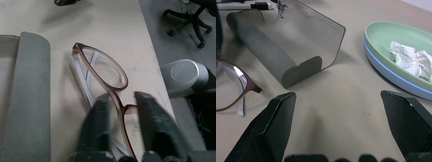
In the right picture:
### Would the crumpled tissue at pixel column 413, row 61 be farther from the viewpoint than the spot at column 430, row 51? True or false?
False.

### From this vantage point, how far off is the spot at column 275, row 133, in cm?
Around 6.6cm.

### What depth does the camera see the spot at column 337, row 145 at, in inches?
Around 4.8in.

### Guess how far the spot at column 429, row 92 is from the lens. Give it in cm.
Around 14.9cm.

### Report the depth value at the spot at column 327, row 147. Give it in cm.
Around 11.8cm.

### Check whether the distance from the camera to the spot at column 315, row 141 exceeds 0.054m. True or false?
True.

